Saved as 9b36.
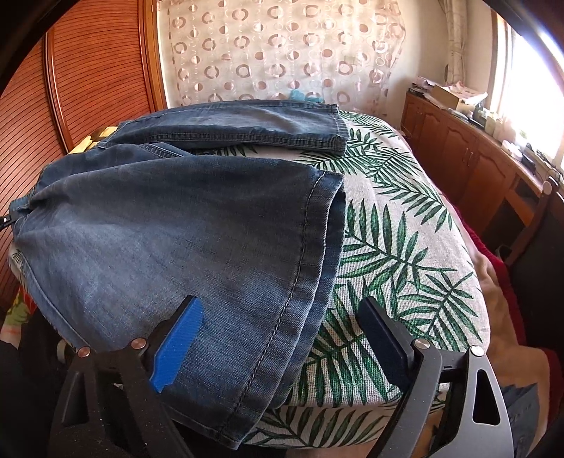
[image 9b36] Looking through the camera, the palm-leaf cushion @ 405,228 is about 160 mm away.
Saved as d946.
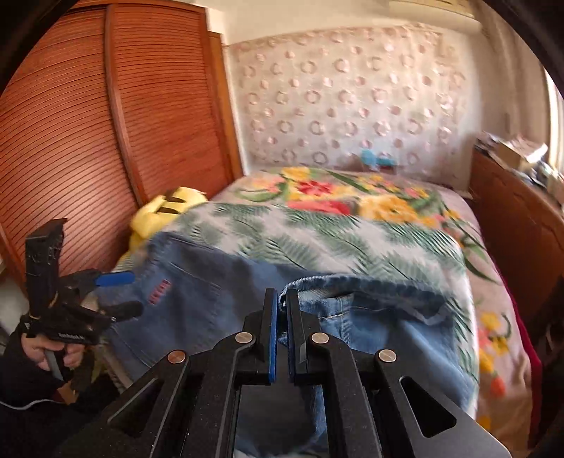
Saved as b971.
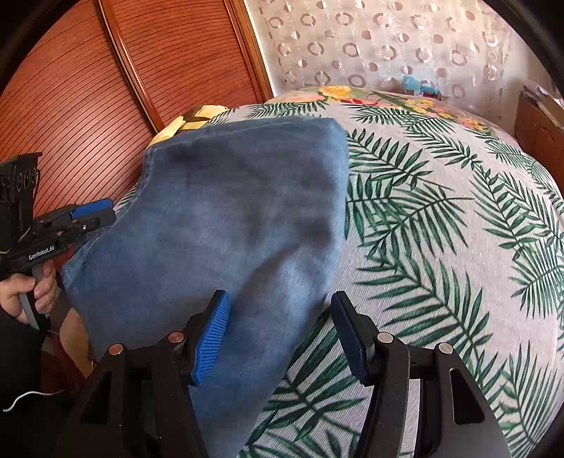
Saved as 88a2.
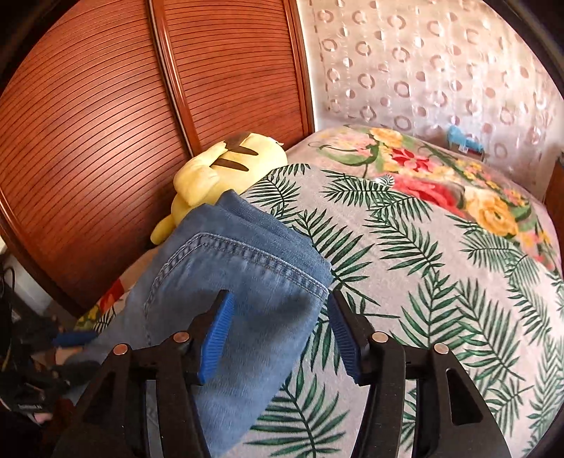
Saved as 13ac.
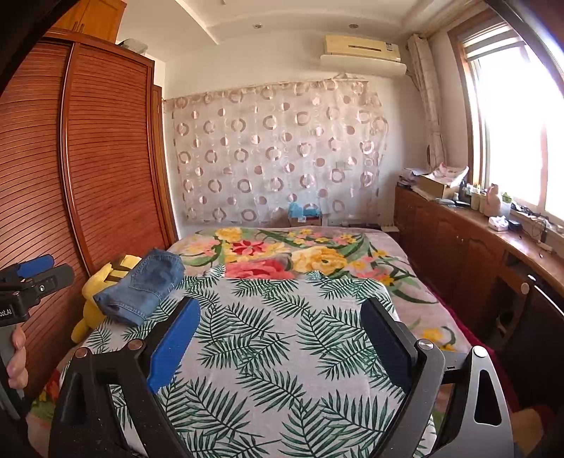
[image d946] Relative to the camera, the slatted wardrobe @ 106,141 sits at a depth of 630 mm.
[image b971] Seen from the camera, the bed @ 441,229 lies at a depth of 131 mm.
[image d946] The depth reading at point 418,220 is 853 mm.
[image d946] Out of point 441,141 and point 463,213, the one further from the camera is point 441,141.
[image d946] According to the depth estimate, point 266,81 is 1731 mm from the camera.
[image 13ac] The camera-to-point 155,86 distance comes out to 1581 mm.
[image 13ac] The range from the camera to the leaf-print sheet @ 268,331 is 381 mm.
